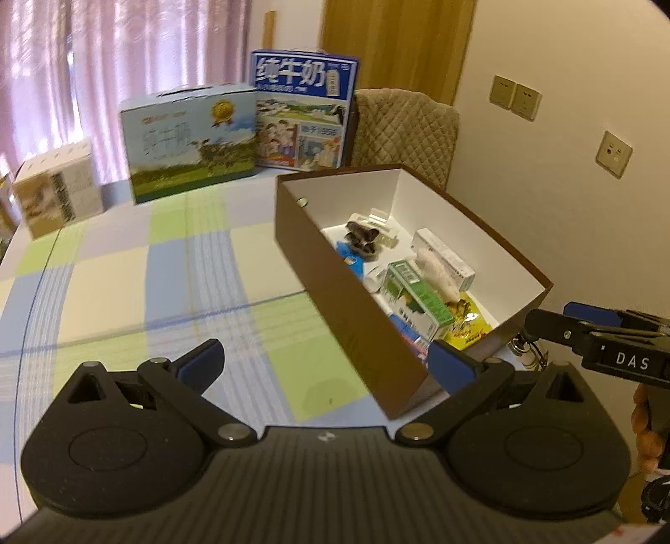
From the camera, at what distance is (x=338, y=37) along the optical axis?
0.61 metres

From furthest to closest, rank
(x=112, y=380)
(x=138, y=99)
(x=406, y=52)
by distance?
(x=406, y=52) → (x=138, y=99) → (x=112, y=380)

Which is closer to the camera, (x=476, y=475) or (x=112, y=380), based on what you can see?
(x=476, y=475)

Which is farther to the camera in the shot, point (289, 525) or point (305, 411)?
point (305, 411)

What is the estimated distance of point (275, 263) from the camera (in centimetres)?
47.3

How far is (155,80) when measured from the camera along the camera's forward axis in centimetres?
110.1

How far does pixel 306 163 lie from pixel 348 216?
0.22 m

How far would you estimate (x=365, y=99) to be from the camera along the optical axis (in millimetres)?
701

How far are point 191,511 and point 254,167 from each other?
2.238 ft

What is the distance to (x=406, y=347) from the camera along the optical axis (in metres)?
0.25

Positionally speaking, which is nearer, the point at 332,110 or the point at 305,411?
the point at 305,411

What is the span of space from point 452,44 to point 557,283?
0.78 metres

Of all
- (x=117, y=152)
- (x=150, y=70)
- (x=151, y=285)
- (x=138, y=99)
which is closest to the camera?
(x=151, y=285)

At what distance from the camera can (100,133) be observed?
1.09 meters

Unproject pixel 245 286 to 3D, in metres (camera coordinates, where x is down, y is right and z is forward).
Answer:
(0.028, -0.115, 0.432)

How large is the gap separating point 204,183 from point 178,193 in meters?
0.06

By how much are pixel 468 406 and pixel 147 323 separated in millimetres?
397

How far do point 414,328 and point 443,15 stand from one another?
88.3 cm

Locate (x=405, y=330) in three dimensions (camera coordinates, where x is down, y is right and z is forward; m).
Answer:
(0.076, 0.095, 0.361)

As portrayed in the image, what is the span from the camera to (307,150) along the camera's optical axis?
2.194 feet

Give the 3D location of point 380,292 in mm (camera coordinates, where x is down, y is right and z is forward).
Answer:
(38, 78, 452)

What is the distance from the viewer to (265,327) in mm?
384

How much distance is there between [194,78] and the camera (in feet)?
3.82
